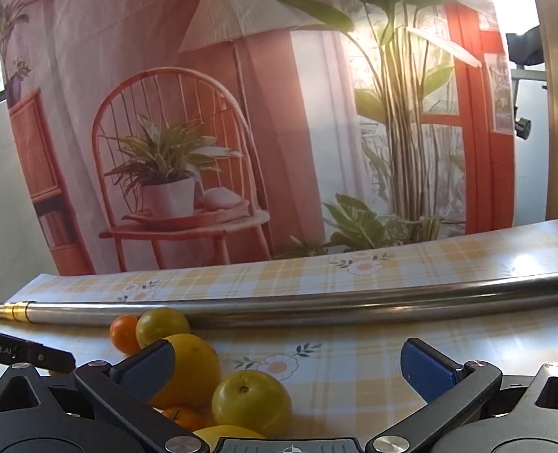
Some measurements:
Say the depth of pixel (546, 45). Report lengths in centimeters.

about 34.1 centimeters

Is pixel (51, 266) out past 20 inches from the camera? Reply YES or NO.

YES

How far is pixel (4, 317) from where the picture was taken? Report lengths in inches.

about 15.7 inches

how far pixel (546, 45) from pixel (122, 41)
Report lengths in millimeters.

about 784 millimeters

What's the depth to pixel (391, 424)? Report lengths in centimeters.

about 18.1 centimeters

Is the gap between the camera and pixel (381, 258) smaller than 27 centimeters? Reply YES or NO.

NO

